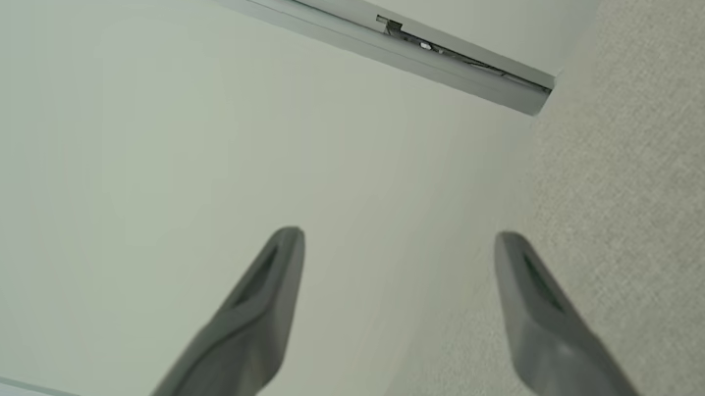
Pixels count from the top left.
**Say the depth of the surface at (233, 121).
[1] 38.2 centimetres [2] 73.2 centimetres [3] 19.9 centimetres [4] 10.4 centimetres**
[2]

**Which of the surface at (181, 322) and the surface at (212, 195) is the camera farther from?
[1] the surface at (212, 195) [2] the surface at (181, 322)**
[2]

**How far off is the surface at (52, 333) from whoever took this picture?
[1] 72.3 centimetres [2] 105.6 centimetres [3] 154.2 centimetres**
[2]

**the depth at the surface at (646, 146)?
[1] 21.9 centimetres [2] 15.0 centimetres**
[1]

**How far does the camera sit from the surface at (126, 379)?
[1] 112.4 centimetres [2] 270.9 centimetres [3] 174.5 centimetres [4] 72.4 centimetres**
[1]

